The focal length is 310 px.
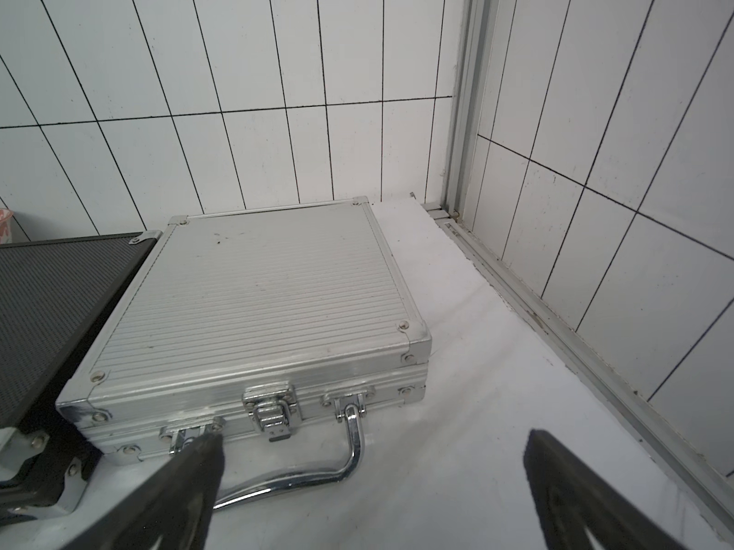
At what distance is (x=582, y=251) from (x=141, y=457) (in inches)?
15.60

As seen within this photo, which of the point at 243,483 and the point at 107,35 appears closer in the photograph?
the point at 243,483

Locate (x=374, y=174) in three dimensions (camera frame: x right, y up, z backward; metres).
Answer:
(0.011, 0.142, -0.466)

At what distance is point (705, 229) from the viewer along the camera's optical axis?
0.698ft

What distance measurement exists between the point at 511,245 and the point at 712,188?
0.658ft

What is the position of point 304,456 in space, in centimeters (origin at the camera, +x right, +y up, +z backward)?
(-4.0, -11.0, -20.2)

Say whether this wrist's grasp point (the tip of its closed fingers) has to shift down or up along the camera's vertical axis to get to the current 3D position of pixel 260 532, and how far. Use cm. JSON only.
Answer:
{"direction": "down", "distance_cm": 8.1}

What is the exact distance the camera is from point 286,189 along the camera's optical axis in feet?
1.489

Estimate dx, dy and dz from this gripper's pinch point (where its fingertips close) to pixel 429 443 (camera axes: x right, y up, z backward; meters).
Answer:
(0.039, -0.054, -0.109)

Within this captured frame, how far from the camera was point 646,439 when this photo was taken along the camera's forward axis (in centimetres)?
24.8

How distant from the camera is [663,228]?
0.234 meters

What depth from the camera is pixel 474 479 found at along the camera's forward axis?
0.613ft

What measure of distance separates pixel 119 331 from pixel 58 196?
0.311m

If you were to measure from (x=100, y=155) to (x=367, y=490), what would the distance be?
454 mm

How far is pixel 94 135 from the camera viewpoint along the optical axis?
36.9cm

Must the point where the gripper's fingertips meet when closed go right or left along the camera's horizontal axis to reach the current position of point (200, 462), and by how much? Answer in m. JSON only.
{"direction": "left", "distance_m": 0.047}

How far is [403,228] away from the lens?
455 mm

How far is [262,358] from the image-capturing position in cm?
18.6

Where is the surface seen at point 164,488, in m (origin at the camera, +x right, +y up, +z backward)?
(-0.046, -0.045, -0.071)

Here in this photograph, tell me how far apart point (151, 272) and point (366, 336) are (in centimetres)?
18.6

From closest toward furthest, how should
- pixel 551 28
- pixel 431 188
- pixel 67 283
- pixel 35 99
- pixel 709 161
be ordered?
pixel 709 161 < pixel 67 283 < pixel 551 28 < pixel 35 99 < pixel 431 188

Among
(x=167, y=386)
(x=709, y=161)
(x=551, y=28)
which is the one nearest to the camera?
(x=167, y=386)

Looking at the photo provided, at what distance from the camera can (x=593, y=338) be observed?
1.008 feet

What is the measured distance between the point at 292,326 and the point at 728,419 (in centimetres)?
31.1

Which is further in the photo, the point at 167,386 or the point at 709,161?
the point at 709,161

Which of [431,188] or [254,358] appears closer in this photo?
[254,358]

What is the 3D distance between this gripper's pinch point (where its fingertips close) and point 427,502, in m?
0.116
